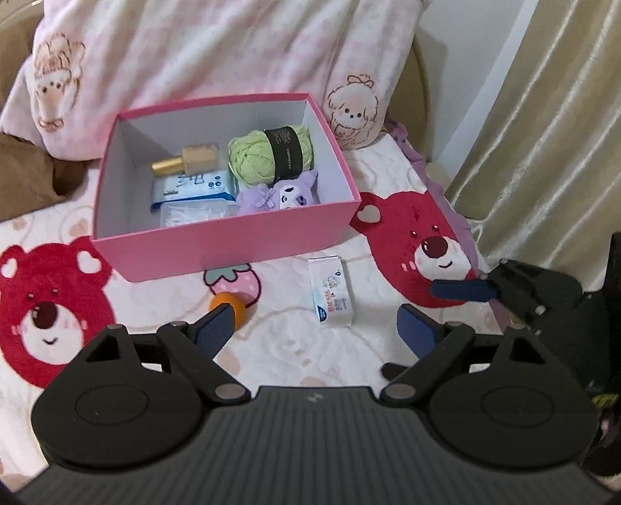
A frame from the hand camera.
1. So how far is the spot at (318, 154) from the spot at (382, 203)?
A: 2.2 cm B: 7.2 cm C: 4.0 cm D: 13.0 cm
D
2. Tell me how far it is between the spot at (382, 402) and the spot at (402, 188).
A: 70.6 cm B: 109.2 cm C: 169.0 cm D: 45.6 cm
D
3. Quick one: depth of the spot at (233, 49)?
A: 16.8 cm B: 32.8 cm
B
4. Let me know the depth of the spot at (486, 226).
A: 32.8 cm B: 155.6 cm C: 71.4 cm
C
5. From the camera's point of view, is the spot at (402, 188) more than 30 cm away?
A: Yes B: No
A
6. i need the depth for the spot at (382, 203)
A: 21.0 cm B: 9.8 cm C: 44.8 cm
C
